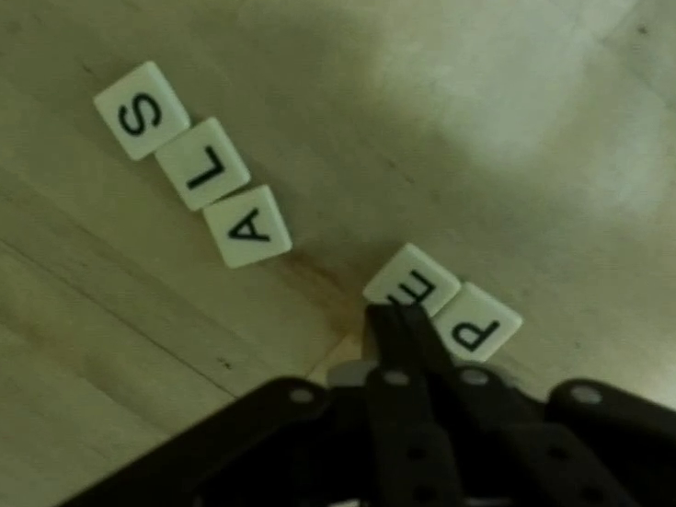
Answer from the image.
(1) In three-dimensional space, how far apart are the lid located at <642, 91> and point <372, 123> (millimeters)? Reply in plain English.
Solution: No lid in view, so I can't say.
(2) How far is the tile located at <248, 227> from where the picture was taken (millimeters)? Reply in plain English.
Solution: The tile located at <248, 227> sits about 177 mm away.
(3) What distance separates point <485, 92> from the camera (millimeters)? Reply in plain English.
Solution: 162 mm, roughly.
